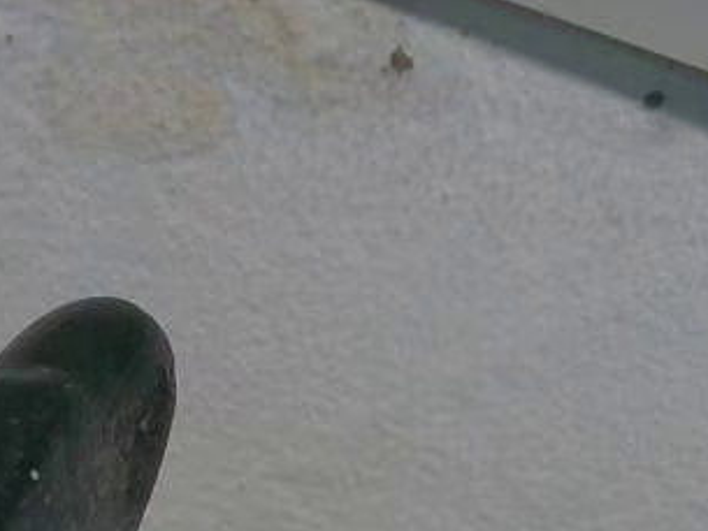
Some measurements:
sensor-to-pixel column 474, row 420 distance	0.236 m.
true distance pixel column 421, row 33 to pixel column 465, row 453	0.110 m.
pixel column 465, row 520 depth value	0.253 m.
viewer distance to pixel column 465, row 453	0.241 m.
